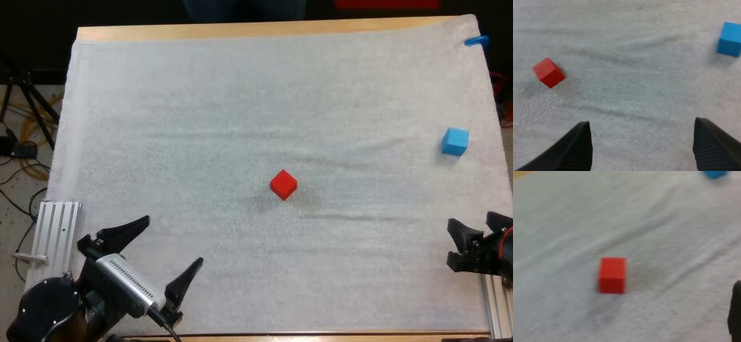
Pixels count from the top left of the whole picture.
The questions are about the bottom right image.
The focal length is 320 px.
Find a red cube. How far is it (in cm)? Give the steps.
Pixel: (611, 274)
Edge pixels: (611, 257), (611, 293)
Size in pixels = 293 − 257 = 36 px
Physical size ≈ 5.4 cm
Distance from the camera = focal length × physical size / size in pixels = 320 × 5.4 / 36 = 48.0 cm
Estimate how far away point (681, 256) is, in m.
0.529
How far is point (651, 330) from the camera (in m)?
0.439
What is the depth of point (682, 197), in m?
0.641
